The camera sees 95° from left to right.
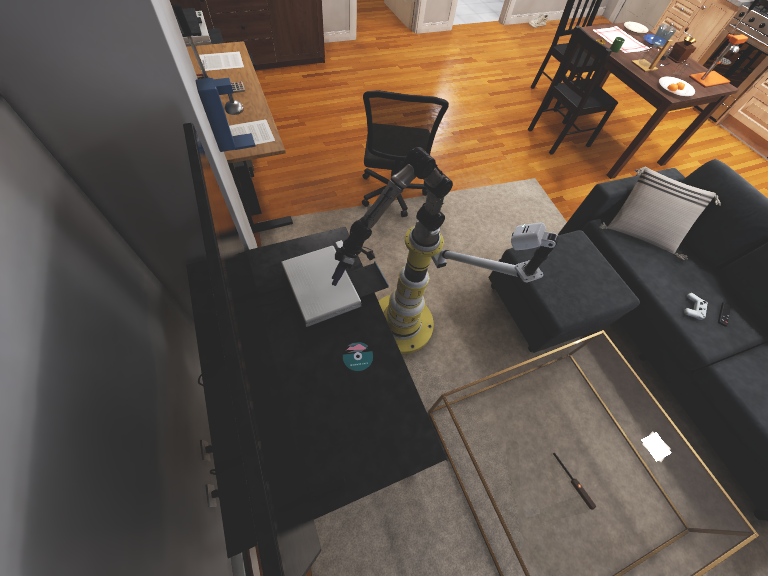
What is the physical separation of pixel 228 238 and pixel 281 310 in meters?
0.520

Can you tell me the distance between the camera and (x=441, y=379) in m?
2.155

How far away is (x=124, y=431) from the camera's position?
97.9 cm

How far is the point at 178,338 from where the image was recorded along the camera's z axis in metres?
1.633

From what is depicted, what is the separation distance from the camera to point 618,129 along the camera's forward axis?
373.6cm

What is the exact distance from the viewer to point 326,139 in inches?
128.41

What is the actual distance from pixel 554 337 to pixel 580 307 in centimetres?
22.7

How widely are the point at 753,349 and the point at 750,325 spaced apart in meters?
0.151

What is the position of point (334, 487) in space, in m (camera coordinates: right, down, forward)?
(-0.161, 0.647, 1.148)

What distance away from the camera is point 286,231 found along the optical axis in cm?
265.6

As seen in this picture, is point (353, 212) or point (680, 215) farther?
point (353, 212)

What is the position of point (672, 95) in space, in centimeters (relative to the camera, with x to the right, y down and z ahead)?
(220.2, -146.9, 270.1)

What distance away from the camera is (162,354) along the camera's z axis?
1.396 m

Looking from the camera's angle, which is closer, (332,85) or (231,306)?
(231,306)

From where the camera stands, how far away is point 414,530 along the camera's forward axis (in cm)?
174.4

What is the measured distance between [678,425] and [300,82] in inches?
168.93

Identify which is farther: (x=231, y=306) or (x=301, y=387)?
(x=301, y=387)

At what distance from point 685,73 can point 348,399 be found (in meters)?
3.754

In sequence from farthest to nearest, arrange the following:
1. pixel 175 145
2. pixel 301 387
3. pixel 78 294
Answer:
pixel 301 387
pixel 175 145
pixel 78 294

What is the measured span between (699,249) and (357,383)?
2359 millimetres

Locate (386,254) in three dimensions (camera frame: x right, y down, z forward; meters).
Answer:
(0.019, -0.248, 2.619)

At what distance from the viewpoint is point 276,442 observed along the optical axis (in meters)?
0.783

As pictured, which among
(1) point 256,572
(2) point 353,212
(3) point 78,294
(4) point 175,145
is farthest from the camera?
(2) point 353,212
